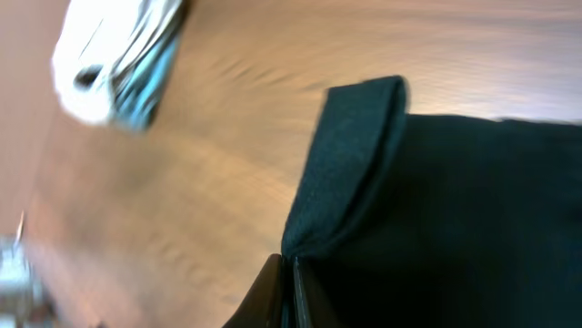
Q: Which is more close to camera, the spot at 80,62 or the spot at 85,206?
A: spot at 80,62
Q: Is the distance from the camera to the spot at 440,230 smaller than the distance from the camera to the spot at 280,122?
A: yes
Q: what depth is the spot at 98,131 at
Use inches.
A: 22.6
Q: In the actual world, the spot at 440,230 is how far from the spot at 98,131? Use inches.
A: 24.0
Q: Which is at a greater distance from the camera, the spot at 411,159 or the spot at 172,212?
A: spot at 172,212
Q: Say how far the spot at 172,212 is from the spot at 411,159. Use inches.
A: 13.5
